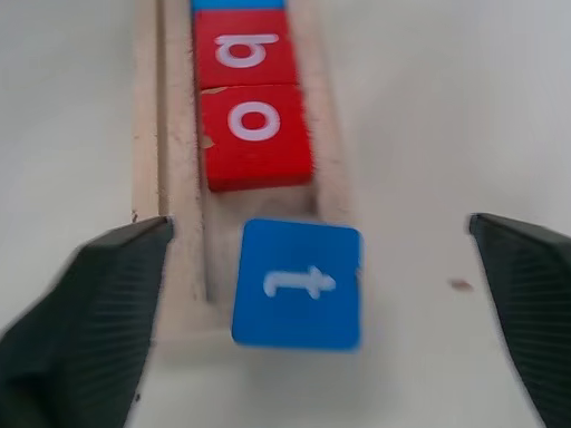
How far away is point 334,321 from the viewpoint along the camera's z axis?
0.10m

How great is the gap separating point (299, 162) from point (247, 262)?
3.5cm

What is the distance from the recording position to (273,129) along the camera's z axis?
128 mm

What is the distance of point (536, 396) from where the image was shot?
7.6 cm

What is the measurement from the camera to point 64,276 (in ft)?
0.24

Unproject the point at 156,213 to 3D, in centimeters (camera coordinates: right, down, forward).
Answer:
(-3.7, 0.0, 12.7)

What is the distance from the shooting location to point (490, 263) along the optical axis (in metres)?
0.09

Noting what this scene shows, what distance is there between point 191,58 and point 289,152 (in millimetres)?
52

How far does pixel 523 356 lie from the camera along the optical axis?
0.08 meters

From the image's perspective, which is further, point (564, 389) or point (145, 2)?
point (145, 2)

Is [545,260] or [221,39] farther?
[221,39]

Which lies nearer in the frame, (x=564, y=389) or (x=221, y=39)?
(x=564, y=389)

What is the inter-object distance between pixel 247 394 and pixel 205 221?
0.167 feet

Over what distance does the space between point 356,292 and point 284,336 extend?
0.80 inches

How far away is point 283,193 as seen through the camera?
0.438 feet

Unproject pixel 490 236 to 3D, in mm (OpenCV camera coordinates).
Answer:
(44, 5, 93)

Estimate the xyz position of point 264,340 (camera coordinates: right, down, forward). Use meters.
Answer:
(-0.005, 0.029, 0.102)

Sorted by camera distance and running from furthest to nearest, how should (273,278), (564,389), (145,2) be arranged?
(145,2) > (273,278) > (564,389)

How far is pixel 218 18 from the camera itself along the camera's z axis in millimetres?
141

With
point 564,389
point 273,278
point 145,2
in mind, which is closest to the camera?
point 564,389

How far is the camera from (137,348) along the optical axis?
0.268ft

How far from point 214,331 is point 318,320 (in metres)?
0.03

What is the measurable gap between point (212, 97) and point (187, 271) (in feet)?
0.17
